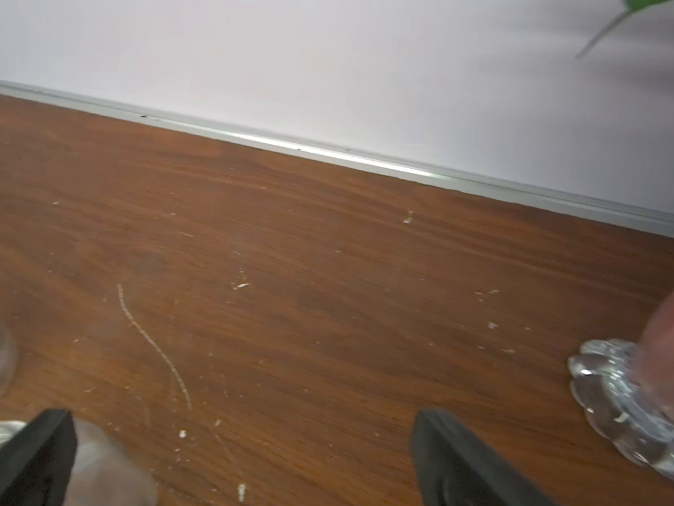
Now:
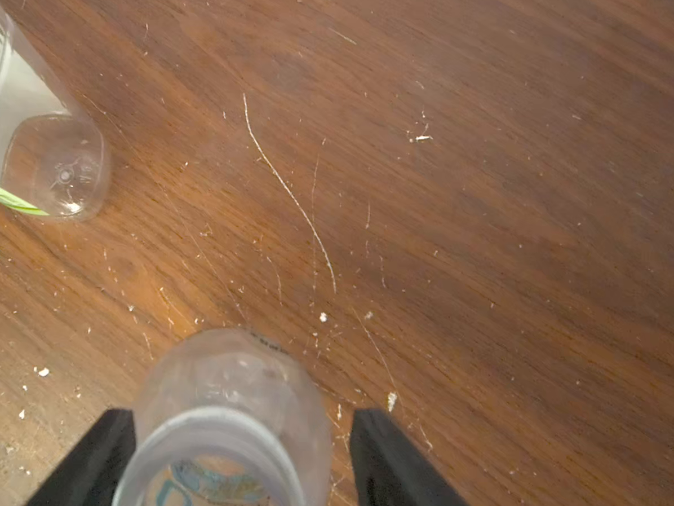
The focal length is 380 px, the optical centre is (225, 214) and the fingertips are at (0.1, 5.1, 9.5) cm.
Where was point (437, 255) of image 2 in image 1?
[262, 362]
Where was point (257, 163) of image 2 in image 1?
[129, 328]
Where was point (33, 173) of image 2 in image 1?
out of view
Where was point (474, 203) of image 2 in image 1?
[282, 320]
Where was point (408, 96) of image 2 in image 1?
[230, 261]
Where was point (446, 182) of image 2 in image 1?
[261, 310]
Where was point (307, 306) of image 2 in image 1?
[169, 427]
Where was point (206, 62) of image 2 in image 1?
[92, 268]
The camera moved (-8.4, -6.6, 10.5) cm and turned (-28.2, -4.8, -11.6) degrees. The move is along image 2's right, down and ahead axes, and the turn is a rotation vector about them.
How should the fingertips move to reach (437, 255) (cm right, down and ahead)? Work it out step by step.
Match in image 1: (262, 362)
Lens distortion: small
With the camera's turn undone = (262, 362) rotated by (28.2, 4.8, 11.6) degrees = (281, 177)
Disparity in x = 281 - 437 = -156 px
Pixels from centre = 281 - 225 = 56 px
Depth = (focal length × move right - pixels from centre × move ahead) / disparity = (380 × (-8.4) - 56 × 10.5) / (-156) = (-3192 - 588) / (-156) = -3780 / (-156) = 24.2 cm
Right of the camera ≈ 13.4 cm
Down from the camera ≈ 2.4 cm
From the fingertips = (right, down, depth) - fingertips = (13.4, 2.4, 24.2) - (0.1, 5.1, 9.5) = (13.3, -2.7, 14.7) cm
If I closed now, would that point be between the fingertips? no
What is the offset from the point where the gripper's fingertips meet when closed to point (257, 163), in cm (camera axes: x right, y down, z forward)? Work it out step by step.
Match in image 1: (129, 328)
Lens distortion: small
With the camera's turn undone = (129, 328) rotated by (28.2, 4.8, 11.6) degrees = (162, 120)
Disparity in x = 162 - 257 = -95 px
Pixels from centre = 162 - 225 = -63 px
Depth = (focal length × move right - pixels from centre × move ahead) / disparity = (380 × (-8.4) - (-63) × 10.5) / (-95) = (-3192 - (-661.5)) / (-95) = -2530.5 / (-95) = 26.6 cm
Right of the camera ≈ 2.2 cm
Down from the camera ≈ -3.3 cm
From the fingertips = (right, down, depth) - fingertips = (2.2, -3.3, 26.6) - (0.1, 5.1, 9.5) = (2.1, -8.4, 17.1) cm
If I closed now, would that point be between the fingertips? no
